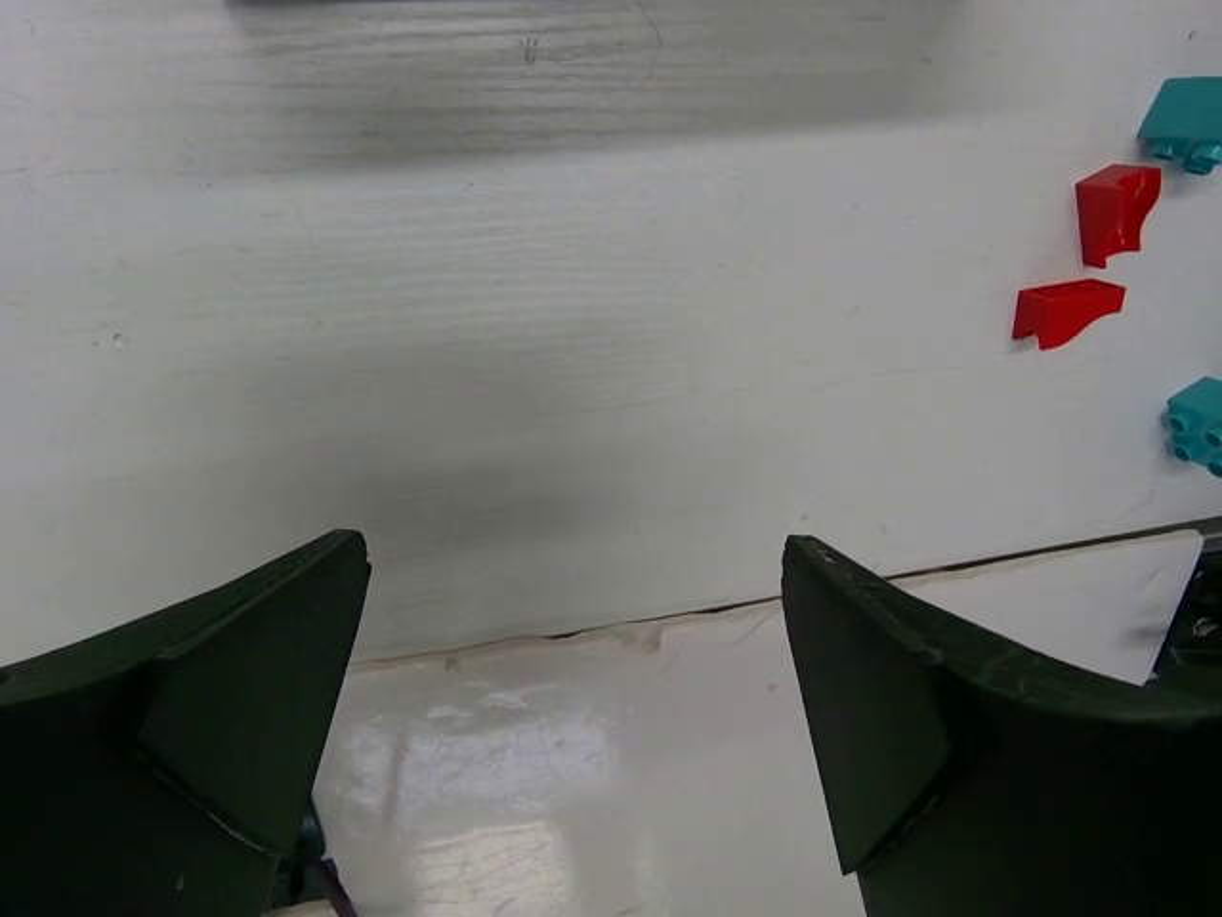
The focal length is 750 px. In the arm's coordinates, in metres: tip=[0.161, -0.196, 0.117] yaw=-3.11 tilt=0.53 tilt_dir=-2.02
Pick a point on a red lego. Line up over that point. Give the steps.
Red lego: pixel (1117, 195)
Going straight down, the gripper lands at: (495, 385)
Gap right in the picture ≈ 0.212 m
Gap up in the picture ≈ 0.057 m
Picture right, in the arm's axes = (cos(yaw), sin(yaw)) = (cos(-3.11), sin(-3.11)) = (-1.000, -0.032)
Picture up, in the arm's axes = (-sin(yaw), cos(yaw)) = (0.032, -1.000)
Move = gap right × picture right + gap up × picture up = 0.212 × (-1.000, -0.032) + 0.057 × (0.032, -1.000) = (-0.210, -0.064) m
Target = tip + move = (0.161, -0.196) + (-0.210, -0.064) = (-0.049, -0.260) m
Distance to move = √((-0.210)² + (-0.064)²) = 0.220 m
Lined up before moving (within 0.02 m)? 0.220 ≥ 0.02, so no
